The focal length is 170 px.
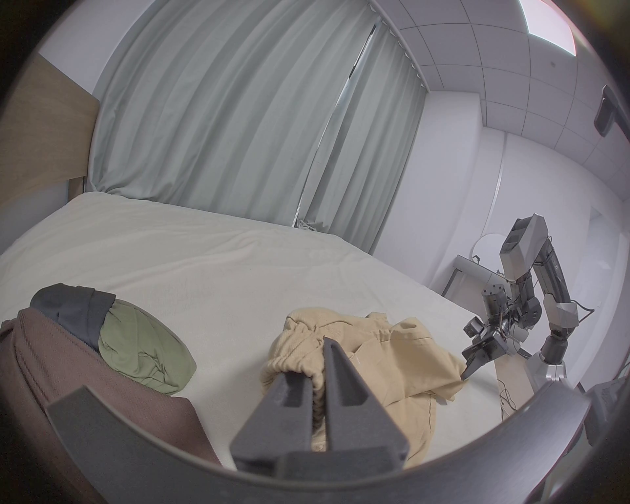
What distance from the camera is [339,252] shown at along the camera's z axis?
109.3 centimetres

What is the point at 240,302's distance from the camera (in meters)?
0.327

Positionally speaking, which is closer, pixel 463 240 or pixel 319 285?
pixel 319 285

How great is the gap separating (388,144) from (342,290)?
1815 millimetres

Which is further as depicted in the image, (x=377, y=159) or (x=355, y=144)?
(x=377, y=159)

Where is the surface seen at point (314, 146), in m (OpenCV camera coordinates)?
(0.002, -0.811, 1.177)

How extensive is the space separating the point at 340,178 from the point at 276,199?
61.9 centimetres

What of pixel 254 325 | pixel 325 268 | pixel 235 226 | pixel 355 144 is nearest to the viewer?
pixel 254 325

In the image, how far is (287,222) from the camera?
1365 millimetres

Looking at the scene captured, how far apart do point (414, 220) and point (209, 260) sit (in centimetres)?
223.4

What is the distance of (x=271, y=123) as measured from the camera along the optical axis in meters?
0.916

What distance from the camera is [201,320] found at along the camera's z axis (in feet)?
0.793

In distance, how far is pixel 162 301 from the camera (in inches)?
9.12

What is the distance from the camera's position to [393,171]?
1.850 m

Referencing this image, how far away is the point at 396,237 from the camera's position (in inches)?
82.72

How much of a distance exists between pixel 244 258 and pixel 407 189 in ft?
7.265

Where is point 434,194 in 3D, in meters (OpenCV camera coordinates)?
(1.503, -0.722, 1.798)

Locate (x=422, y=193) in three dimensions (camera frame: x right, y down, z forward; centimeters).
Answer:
(137.6, -74.6, 187.7)

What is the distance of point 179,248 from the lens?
0.408 meters

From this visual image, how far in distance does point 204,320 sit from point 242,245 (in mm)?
401

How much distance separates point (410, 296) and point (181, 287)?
0.872 metres

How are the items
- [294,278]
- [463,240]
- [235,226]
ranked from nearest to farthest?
1. [294,278]
2. [235,226]
3. [463,240]

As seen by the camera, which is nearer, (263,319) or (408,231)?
(263,319)
